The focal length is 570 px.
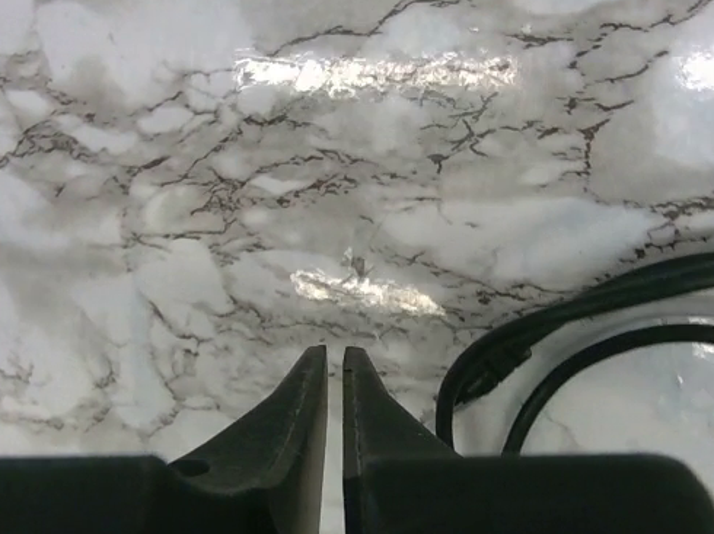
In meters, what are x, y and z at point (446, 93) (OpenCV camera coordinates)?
(0.025, -0.049, 0.163)

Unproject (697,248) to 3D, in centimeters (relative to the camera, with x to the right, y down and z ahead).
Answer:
(8.8, -0.5, 14.7)

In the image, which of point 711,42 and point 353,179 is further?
point 353,179

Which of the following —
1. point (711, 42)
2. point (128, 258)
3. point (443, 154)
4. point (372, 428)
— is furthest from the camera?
point (128, 258)

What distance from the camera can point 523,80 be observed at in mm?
154

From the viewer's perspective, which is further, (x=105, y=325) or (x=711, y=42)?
(x=105, y=325)

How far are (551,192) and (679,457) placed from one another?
0.086 m

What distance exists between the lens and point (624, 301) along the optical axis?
0.499 ft

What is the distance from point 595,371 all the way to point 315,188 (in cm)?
10.2

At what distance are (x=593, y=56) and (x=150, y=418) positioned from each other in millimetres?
214

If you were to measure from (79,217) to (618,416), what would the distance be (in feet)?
0.686

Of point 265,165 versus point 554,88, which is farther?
point 265,165

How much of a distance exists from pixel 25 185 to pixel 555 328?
0.704 ft

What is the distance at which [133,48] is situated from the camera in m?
0.199

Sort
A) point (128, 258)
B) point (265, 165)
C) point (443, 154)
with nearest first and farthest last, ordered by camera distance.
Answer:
point (443, 154) → point (265, 165) → point (128, 258)

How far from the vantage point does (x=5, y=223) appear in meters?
0.248

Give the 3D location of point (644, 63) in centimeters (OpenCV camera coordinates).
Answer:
(7.1, -5.0, 14.2)

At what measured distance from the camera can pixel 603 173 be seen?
0.498 feet

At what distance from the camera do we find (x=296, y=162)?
186 mm

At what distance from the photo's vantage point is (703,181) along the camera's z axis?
14.3 centimetres

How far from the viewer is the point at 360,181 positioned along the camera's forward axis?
0.179m

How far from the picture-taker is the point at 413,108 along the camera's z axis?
16.7 cm

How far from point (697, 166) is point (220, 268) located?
152 millimetres
